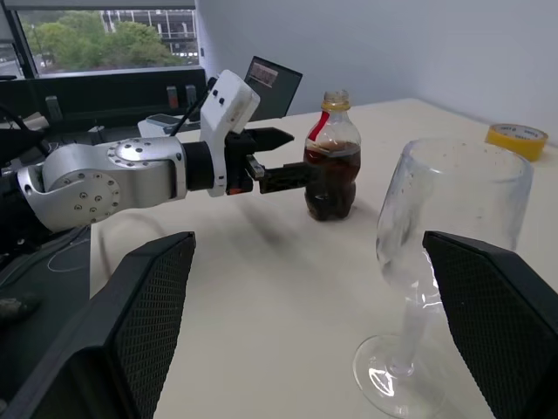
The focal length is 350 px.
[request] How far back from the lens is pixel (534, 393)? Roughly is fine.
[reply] 6 cm
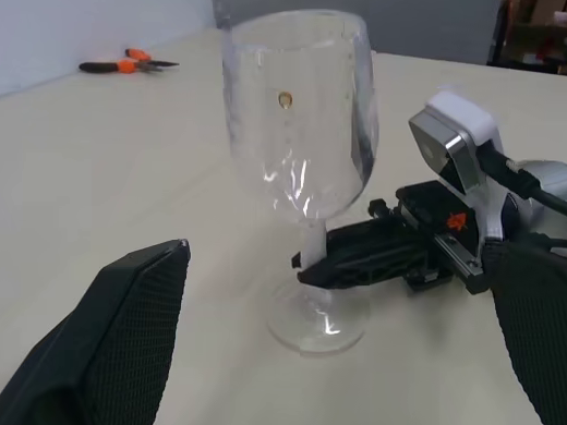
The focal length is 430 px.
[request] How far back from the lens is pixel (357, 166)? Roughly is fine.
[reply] 20 cm
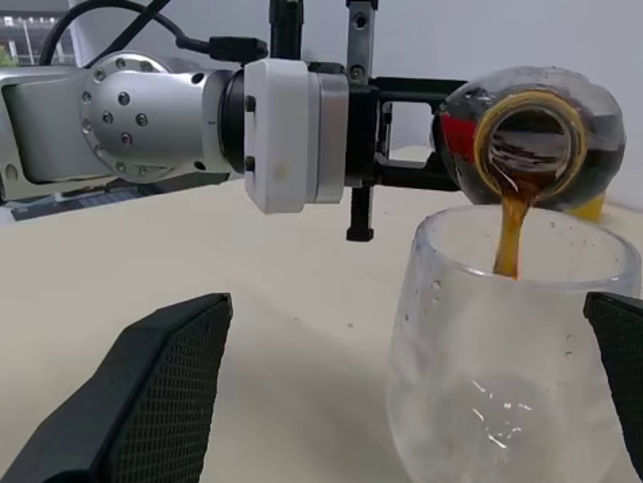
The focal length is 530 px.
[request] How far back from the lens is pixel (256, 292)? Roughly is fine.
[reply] 47 cm
